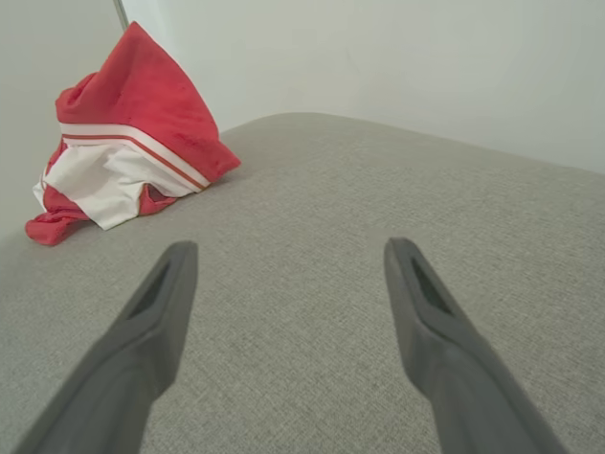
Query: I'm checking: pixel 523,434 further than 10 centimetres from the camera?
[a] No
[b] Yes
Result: a
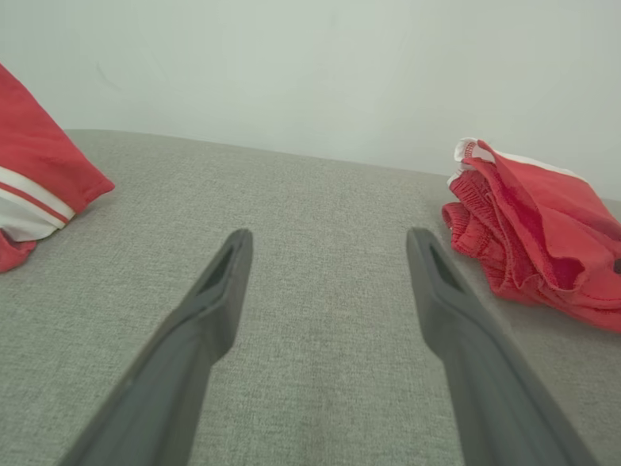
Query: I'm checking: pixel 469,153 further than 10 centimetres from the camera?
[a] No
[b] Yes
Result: b
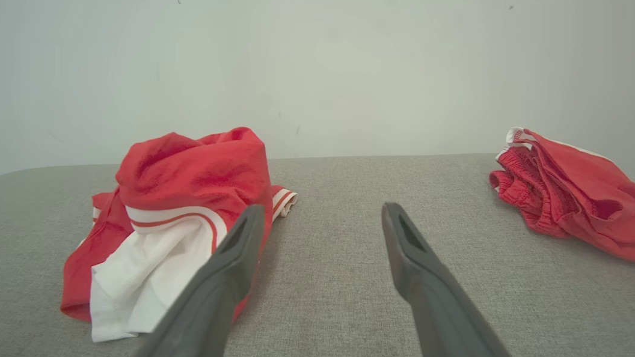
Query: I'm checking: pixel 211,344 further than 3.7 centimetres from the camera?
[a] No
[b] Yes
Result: b
